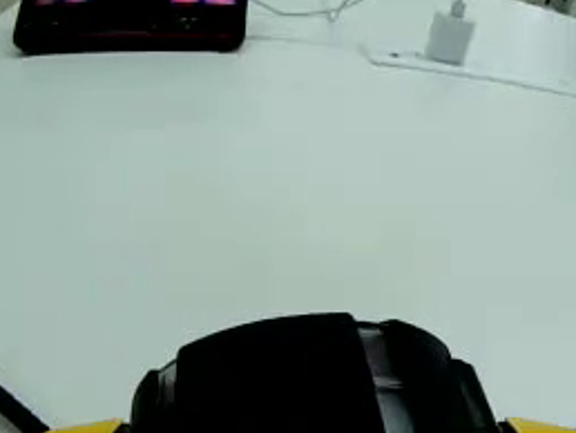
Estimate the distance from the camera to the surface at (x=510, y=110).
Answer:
I'd estimate 39.5 centimeters.
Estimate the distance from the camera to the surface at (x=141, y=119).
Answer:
I'd estimate 30.7 centimeters.
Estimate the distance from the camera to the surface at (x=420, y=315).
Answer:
I'd estimate 19.8 centimeters.
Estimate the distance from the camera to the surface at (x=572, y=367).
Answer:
I'd estimate 17.8 centimeters.
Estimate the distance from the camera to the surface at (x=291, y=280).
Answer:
I'd estimate 20.8 centimeters.
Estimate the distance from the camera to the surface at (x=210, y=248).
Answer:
I'd estimate 21.9 centimeters.
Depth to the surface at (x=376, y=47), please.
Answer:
Approximately 47.3 centimeters.
